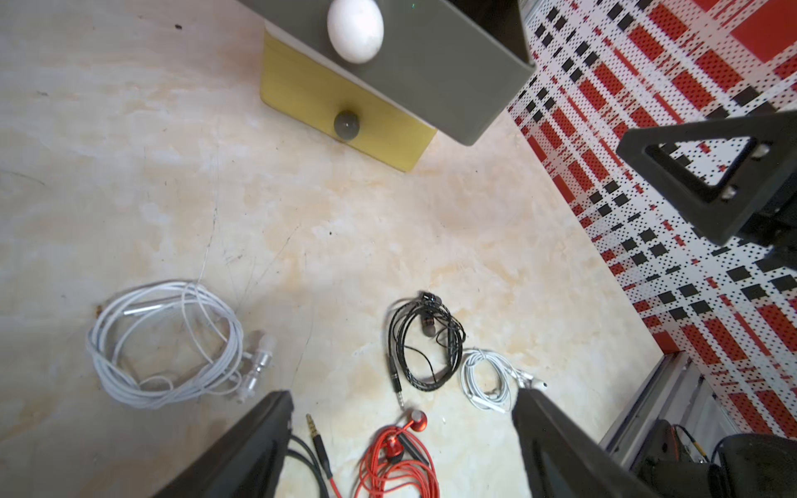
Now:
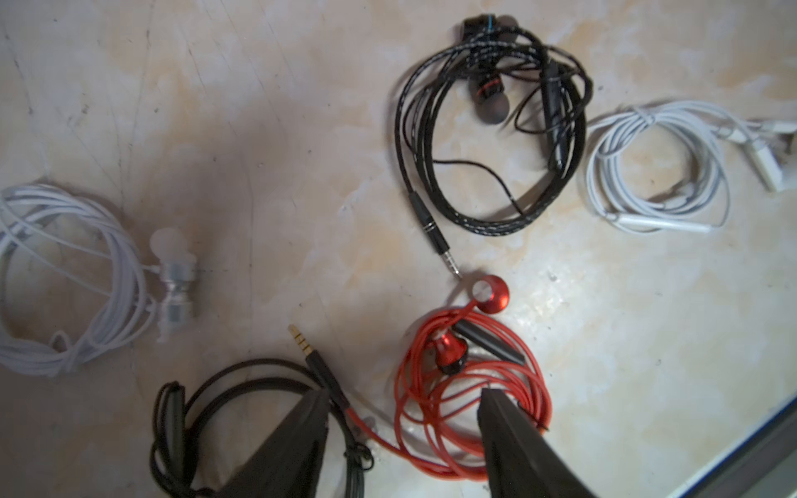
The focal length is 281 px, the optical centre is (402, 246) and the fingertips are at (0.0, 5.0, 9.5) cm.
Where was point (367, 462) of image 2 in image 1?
out of view
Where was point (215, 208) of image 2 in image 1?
[289, 331]
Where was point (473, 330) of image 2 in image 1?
[406, 440]
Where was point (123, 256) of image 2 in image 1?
[235, 343]
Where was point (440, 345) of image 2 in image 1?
[390, 443]
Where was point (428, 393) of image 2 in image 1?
[379, 473]
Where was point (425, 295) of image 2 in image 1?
[384, 415]
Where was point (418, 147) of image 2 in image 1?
[398, 337]
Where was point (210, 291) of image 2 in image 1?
[269, 379]
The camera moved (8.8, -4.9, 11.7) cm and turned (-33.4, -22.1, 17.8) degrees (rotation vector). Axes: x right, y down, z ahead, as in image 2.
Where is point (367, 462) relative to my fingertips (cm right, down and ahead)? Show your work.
Same point in image 1: out of view, so can't triangulate
Estimated depth ≈ 12.3 cm
Right of the camera ≈ -1.6 cm
Down from the camera ≈ 8.9 cm
Offset = (right, down, depth) - fingertips = (-1.6, 8.9, 12.3) - (0.0, 5.0, 9.5) = (-1.6, 3.9, 2.8) cm
Would the fingertips close on that exact spot? no
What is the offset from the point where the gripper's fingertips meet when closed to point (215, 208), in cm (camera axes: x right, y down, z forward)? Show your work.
Same point in image 1: (289, 331)
Lens distortion: small
Without the rotation = (289, 331) rotated by (33.4, 22.1, -17.8) degrees = (409, 175)
Shift in x = 409 - 215 = 194 px
Pixels from centre = 409 - 402 = 7 px
Depth = (focal length · move right - pixels from centre · move ahead) / shift = (281 · 8.8 - 7 · 11.7) / 194 = (2472.8 - 81.9) / 194 = 2390.9 / 194 = 12.3 cm
Right of the camera ≈ -8.2 cm
Down from the camera ≈ -1.5 cm
Offset = (right, down, depth) - fingertips = (-8.2, -1.5, 12.3) - (0.0, 5.0, 9.5) = (-8.2, -6.5, 2.8) cm
Would the fingertips close on that exact spot? no
